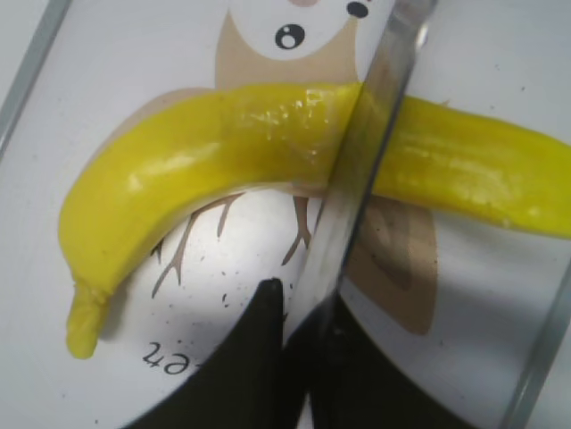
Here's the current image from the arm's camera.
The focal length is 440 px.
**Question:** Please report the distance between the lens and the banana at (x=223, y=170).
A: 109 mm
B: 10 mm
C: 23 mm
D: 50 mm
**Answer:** A: 109 mm

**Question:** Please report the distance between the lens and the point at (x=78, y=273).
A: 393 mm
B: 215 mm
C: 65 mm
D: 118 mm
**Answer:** D: 118 mm

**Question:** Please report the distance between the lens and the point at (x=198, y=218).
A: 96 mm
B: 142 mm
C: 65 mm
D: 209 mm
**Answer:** B: 142 mm

